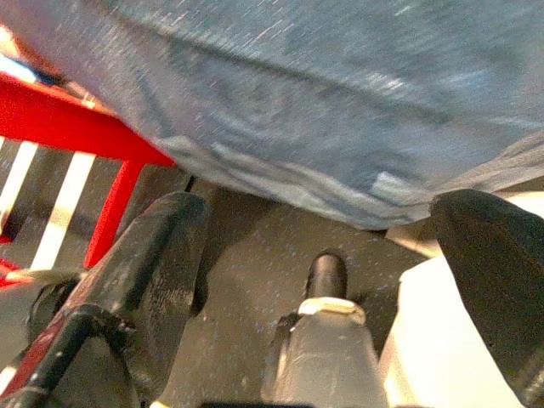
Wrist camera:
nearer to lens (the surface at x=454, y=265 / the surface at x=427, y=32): surface at x=454, y=265
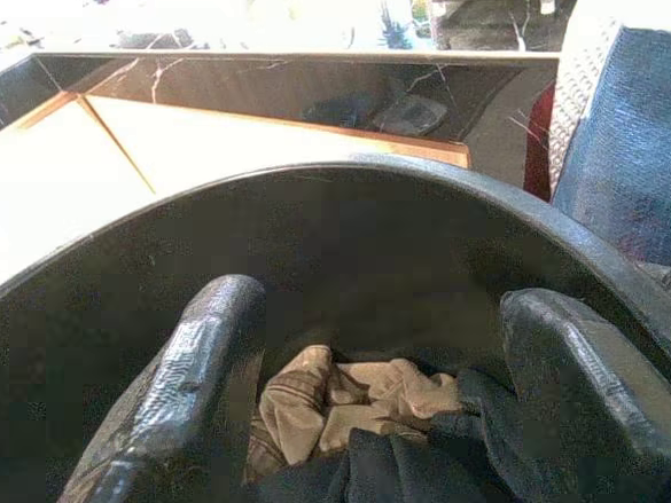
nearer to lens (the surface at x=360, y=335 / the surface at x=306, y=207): surface at x=306, y=207
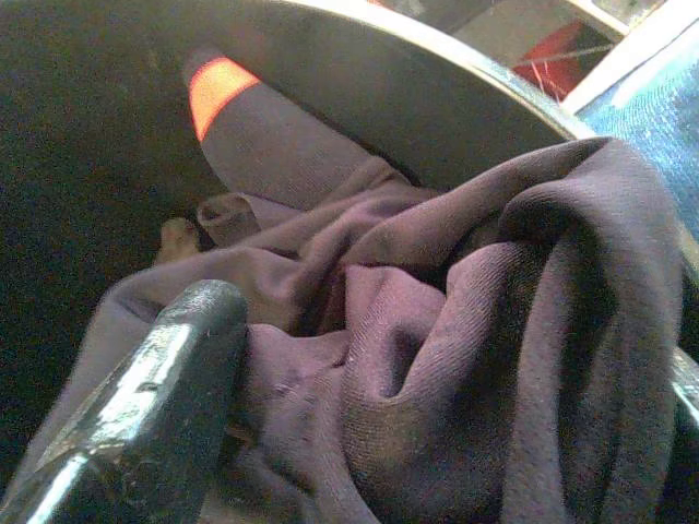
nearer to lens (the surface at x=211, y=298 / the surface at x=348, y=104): surface at x=211, y=298
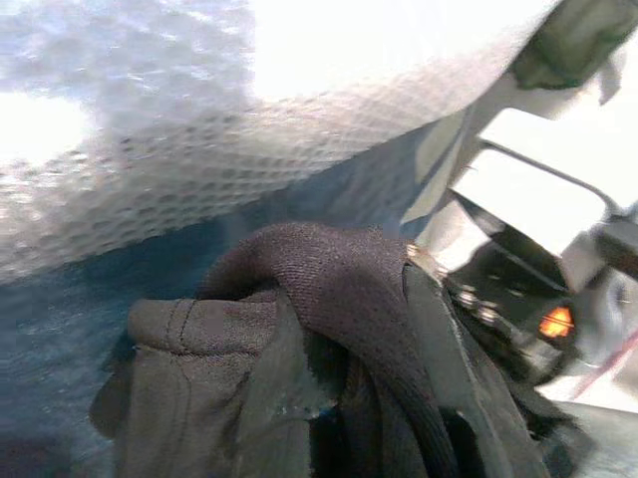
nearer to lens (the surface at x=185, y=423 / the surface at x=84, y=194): surface at x=185, y=423
